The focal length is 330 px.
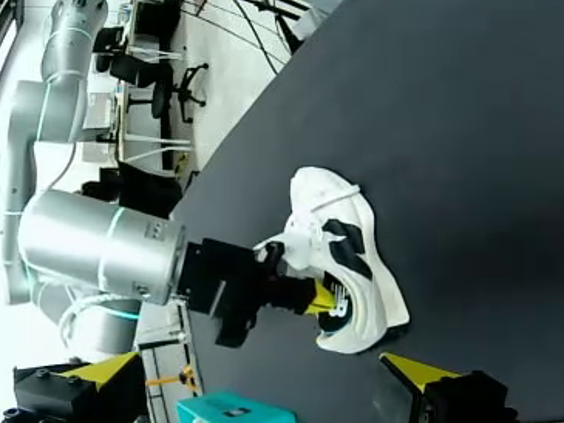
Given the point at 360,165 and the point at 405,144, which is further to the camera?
the point at 360,165

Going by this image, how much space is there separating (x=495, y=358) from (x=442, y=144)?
0.26m

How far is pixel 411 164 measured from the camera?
40.1 cm

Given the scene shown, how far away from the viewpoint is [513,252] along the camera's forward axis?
285mm

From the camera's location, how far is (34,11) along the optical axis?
331.3 centimetres

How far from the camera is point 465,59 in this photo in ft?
1.06

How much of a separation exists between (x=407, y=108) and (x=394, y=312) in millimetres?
272

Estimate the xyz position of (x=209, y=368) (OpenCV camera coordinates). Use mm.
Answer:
(-236, 515, 968)

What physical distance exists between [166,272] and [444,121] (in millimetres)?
366

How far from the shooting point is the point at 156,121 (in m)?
3.94

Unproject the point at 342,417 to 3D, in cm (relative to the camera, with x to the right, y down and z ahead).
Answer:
(11.1, 35.4, 47.8)

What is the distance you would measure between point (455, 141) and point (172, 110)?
4146 millimetres

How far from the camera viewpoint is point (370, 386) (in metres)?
0.44

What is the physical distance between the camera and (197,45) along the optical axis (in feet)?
11.00

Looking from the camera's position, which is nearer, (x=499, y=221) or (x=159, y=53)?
(x=499, y=221)

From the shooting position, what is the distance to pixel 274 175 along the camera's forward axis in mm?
663

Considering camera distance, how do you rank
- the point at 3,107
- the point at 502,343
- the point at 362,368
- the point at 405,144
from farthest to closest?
the point at 3,107
the point at 362,368
the point at 405,144
the point at 502,343

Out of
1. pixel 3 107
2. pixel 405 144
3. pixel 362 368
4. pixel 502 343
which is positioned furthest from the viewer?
pixel 3 107

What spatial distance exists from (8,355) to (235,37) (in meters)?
3.75

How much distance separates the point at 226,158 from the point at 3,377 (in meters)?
3.35

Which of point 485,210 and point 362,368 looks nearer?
point 485,210

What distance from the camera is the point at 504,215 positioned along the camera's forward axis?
0.30 meters

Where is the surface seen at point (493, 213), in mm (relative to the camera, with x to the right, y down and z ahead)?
(236, -2, 308)
